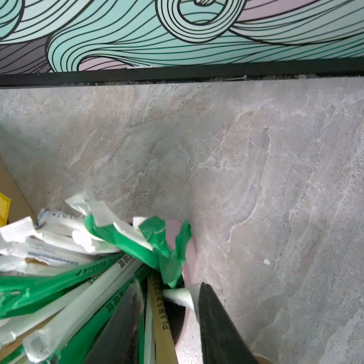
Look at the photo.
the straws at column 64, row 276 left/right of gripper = Left
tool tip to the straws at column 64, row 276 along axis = 2.9 cm
